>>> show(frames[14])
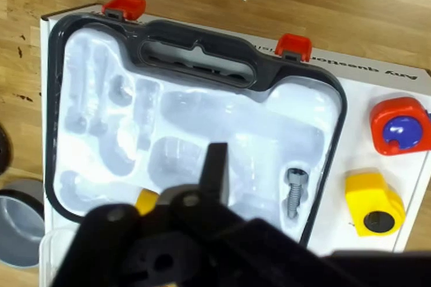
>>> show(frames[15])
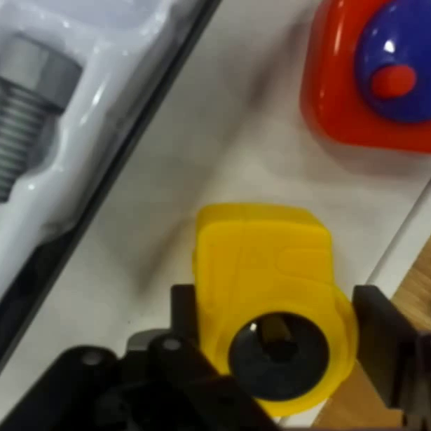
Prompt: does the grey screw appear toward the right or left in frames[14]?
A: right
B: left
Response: A

